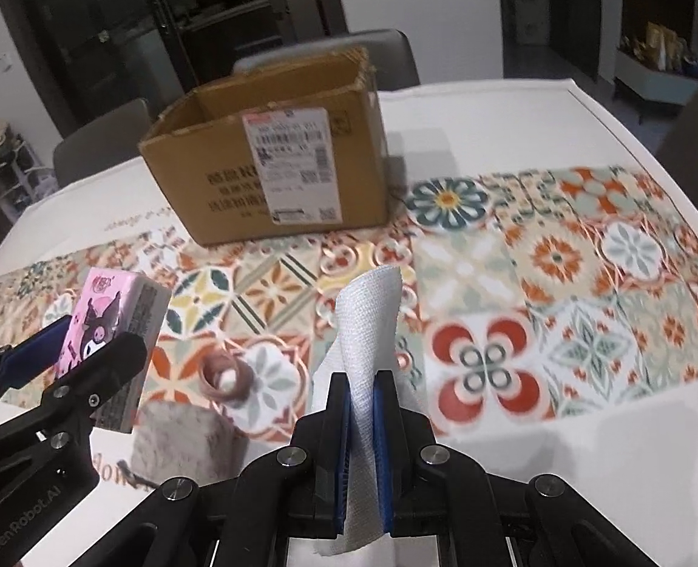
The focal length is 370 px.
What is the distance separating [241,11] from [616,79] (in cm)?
296.7

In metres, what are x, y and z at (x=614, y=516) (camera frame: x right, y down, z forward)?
(0.173, 0.154, 0.163)

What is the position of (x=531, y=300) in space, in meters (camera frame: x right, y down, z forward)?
(0.151, 0.014, 0.285)

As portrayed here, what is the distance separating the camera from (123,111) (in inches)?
26.74

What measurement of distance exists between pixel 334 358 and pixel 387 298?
0.027 m

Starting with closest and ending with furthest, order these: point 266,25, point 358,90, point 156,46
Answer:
point 358,90
point 156,46
point 266,25

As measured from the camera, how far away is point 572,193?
0.352 meters

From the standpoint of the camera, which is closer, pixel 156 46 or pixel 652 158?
pixel 652 158

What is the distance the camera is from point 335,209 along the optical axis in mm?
360

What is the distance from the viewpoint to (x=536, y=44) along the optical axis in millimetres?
2600

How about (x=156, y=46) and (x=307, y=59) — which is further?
(x=156, y=46)

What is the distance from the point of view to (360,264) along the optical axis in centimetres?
35.0

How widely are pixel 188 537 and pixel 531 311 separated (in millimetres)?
289

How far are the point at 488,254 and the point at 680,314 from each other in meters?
0.198

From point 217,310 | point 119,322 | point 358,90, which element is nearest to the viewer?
point 119,322

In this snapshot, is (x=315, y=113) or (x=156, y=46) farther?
(x=156, y=46)

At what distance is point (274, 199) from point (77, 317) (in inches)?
9.50

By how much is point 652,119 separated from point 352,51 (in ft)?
7.813

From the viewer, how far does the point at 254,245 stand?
0.403 metres

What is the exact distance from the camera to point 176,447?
247 millimetres

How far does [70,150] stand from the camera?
2.344 feet

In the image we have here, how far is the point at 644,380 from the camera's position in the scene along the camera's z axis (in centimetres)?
21.4

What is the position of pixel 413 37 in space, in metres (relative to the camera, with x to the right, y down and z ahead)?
(0.232, -0.917, 1.163)
